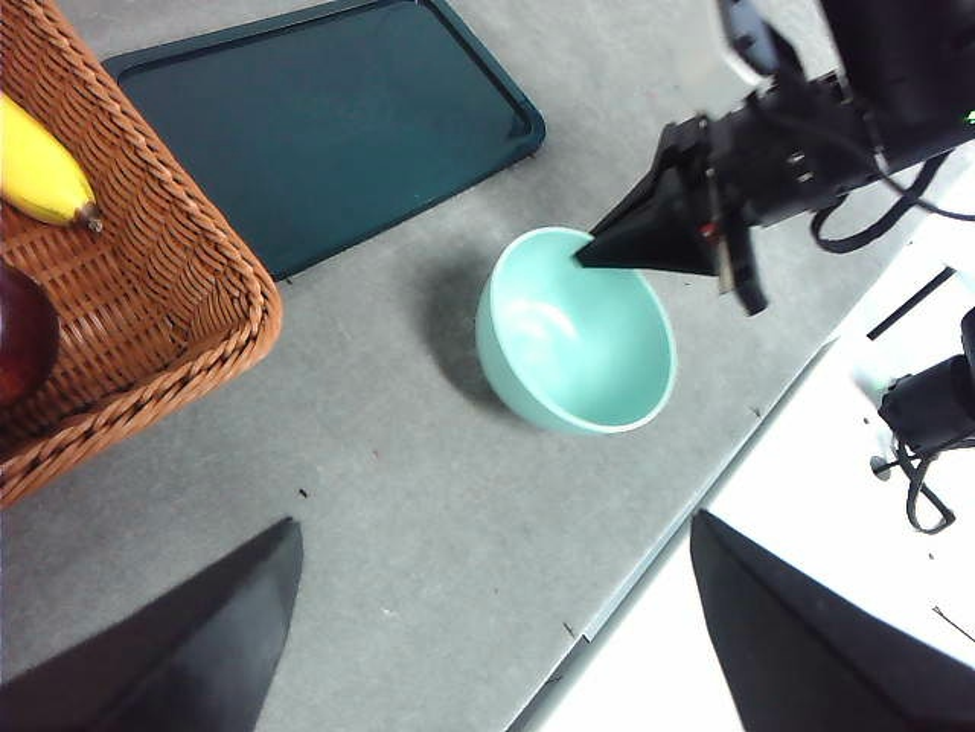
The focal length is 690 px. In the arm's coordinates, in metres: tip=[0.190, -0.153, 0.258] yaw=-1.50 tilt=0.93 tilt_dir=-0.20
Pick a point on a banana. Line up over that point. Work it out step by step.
Banana: at (44, 166)
Where the gripper would land: (329, 680)
Gap right in the image ≈ -0.159 m
Gap up in the image ≈ 0.203 m
Image right, in the arm's axes = (cos(yaw), sin(yaw)) = (cos(-1.50), sin(-1.50)) = (0.071, -0.997)
Image up, in the arm's axes = (-sin(yaw), cos(yaw)) = (0.997, 0.071)
Move = gap right × image right + gap up × image up = -0.159 × (0.071, -0.997) + 0.203 × (0.997, 0.071) = (0.191, 0.173) m
Target = tip + move = (0.190, -0.153) + (0.191, 0.173) = (0.381, 0.020) m
Length of the move = √(0.191² + 0.173²) = 0.258 m
Already lined up (within 0.02 m)? 0.258 ≥ 0.02, so no
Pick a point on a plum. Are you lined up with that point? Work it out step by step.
Plum: at (26, 336)
Where the gripper would land: (329, 680)
Gap right in the image ≈ -0.140 m
Gap up in the image ≈ 0.115 m
Image right, in the arm's axes = (cos(yaw), sin(yaw)) = (cos(-1.50), sin(-1.50)) = (0.071, -0.997)
Image up, in the arm's axes = (-sin(yaw), cos(yaw)) = (0.997, 0.071)
Move = gap right × image right + gap up × image up = -0.140 × (0.071, -0.997) + 0.115 × (0.997, 0.071) = (0.105, 0.148) m
Target = tip + move = (0.190, -0.153) + (0.105, 0.148) = (0.295, -0.005) m
Length of the move = √(0.105² + 0.148²) = 0.181 m
Lined up (within 0.02 m)? 0.181 ≥ 0.02, so no
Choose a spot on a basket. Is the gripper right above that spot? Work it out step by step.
Basket: at (151, 321)
Where the gripper would land: (329, 680)
Gap right in the image ≈ -0.108 m
Gap up in the image ≈ 0.160 m
Image right, in the arm's axes = (cos(yaw), sin(yaw)) = (cos(-1.50), sin(-1.50)) = (0.071, -0.997)
Image up, in the arm's axes = (-sin(yaw), cos(yaw)) = (0.997, 0.071)
Move = gap right × image right + gap up × image up = -0.108 × (0.071, -0.997) + 0.160 × (0.997, 0.071) = (0.152, 0.119) m
Target = tip + move = (0.190, -0.153) + (0.152, 0.119) = (0.342, -0.034) m
Length of the move = √(0.152² + 0.119²) = 0.193 m
Lined up (within 0.02 m)? 0.193 ≥ 0.02, so no
